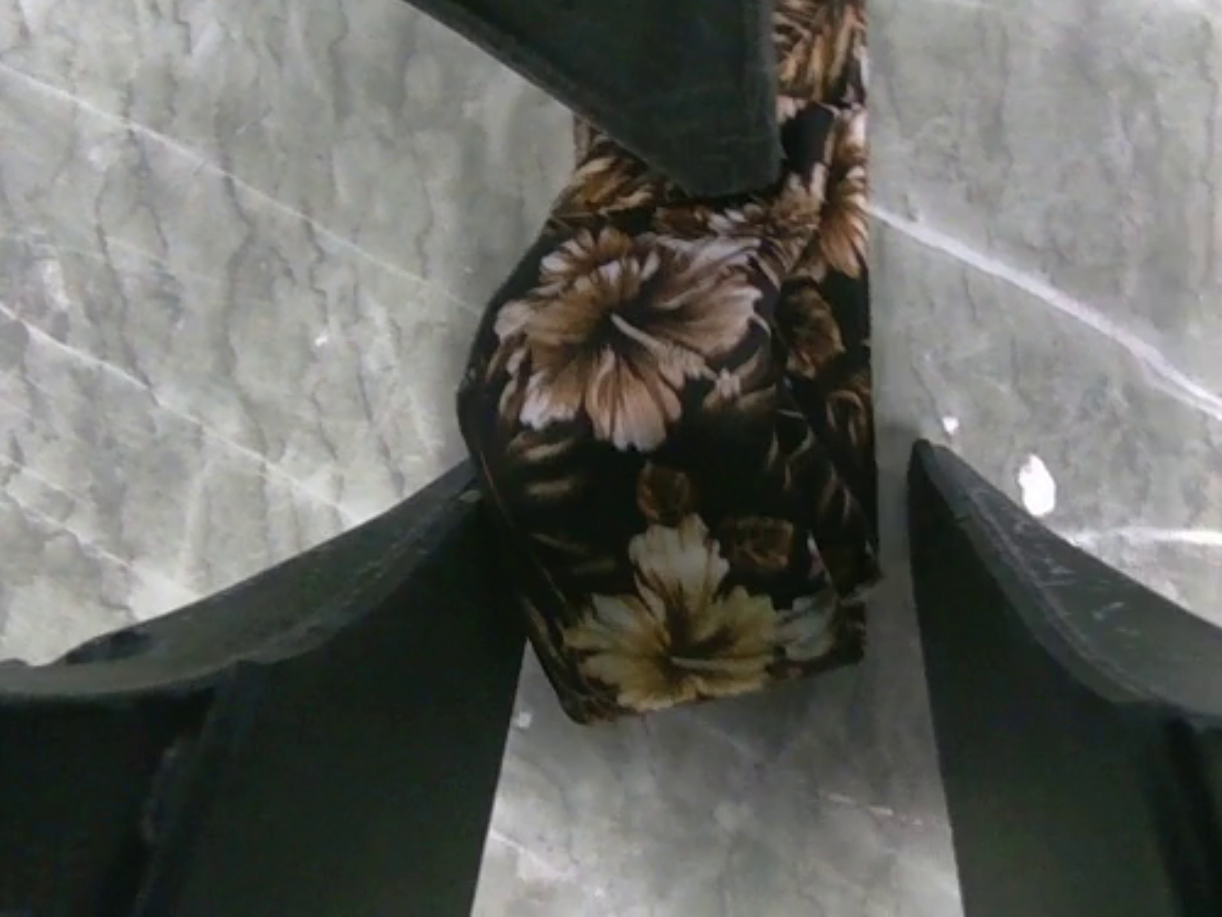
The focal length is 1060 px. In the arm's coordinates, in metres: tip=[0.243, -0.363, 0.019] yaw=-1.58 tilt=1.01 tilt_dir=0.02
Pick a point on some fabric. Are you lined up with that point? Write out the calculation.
Fabric: pixel (669, 376)
Going straight down, the gripper lands at: (727, 464)
Offset right in the image ≈ -0.003 m
Offset up in the image ≈ 0.008 m
Image right, in the arm's axes = (cos(yaw), sin(yaw)) = (cos(-1.58), sin(-1.58)) = (-0.009, -1.000)
Image up, in the arm's axes = (-sin(yaw), cos(yaw)) = (1.000, -0.009)
Move = offset right · image right + offset up · image up = -0.003 · (-0.009, -1.000) + 0.008 · (1.000, -0.009) = (0.008, 0.003) m
Goal = tip + move = (0.243, -0.363) + (0.008, 0.003) = (0.251, -0.360) m
Distance to move = √(0.008² + 0.003²) = 0.009 m
Lined up (within 0.02 m)? 0.009 < 0.02, so yes
